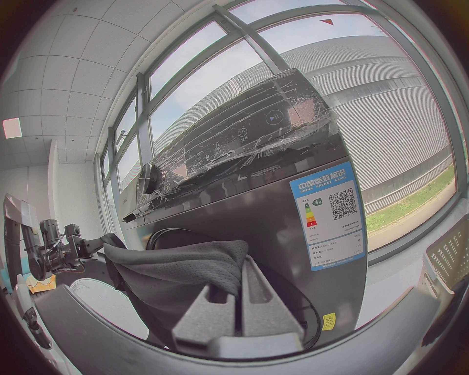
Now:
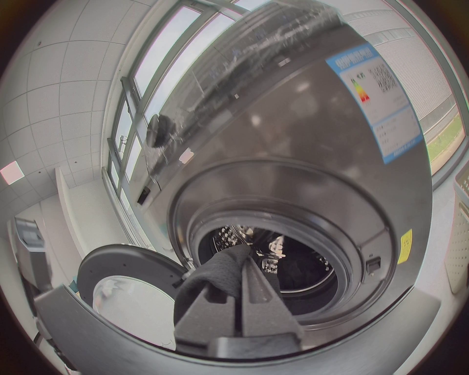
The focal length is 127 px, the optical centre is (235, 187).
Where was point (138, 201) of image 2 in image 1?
[124, 219]
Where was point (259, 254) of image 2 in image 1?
hidden
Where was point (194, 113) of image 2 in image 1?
[177, 186]
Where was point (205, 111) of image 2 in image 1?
[186, 188]
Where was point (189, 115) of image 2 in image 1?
[174, 185]
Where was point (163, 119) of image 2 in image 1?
[155, 172]
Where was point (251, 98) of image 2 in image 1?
[220, 197]
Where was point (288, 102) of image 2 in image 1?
[246, 211]
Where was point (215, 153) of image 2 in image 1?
[189, 223]
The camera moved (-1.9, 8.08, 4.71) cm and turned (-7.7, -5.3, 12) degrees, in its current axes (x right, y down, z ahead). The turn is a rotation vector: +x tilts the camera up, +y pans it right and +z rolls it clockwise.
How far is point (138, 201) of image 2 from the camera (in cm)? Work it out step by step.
In image 1: (124, 219)
Lens distortion: too large to triangulate
Depth ≈ 30.6 cm
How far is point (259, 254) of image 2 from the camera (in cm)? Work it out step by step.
In image 1: hidden, so can't triangulate
Depth ≈ 55.5 cm
